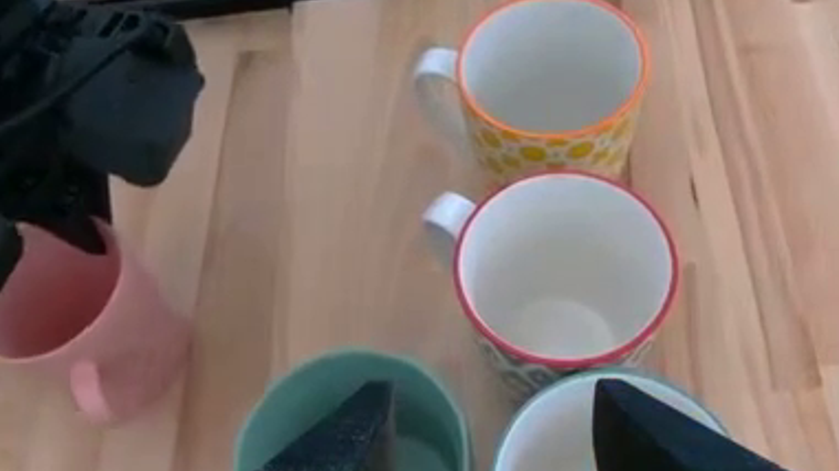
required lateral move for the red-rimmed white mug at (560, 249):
right
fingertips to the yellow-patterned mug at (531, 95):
0.278 m
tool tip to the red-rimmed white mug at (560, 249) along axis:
0.216 m
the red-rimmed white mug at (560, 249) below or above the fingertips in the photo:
above
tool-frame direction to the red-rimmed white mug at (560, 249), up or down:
down
